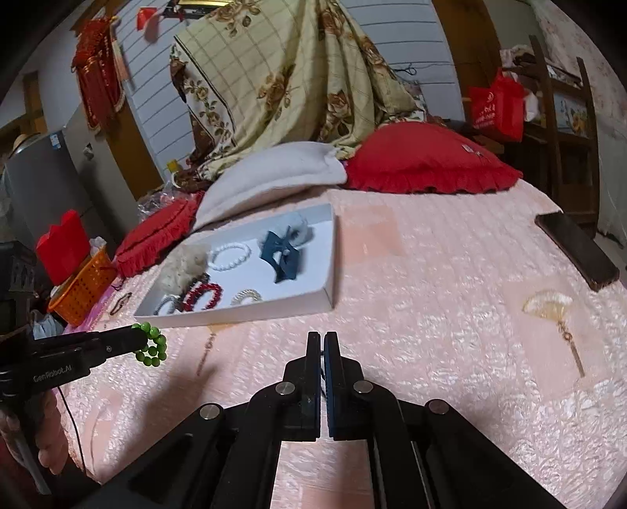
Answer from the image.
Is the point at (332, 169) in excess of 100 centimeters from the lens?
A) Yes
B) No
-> B)
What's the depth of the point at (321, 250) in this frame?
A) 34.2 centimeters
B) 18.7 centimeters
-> A)
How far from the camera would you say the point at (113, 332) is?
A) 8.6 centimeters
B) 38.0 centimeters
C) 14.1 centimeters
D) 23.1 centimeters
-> C)
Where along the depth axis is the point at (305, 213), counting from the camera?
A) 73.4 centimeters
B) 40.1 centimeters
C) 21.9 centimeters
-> B)
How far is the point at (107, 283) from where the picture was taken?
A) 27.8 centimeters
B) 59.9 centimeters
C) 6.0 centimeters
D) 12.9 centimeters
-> B)
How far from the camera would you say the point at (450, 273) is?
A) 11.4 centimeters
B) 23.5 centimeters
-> B)
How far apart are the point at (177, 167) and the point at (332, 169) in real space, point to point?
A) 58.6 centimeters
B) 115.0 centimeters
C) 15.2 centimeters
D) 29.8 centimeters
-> B)
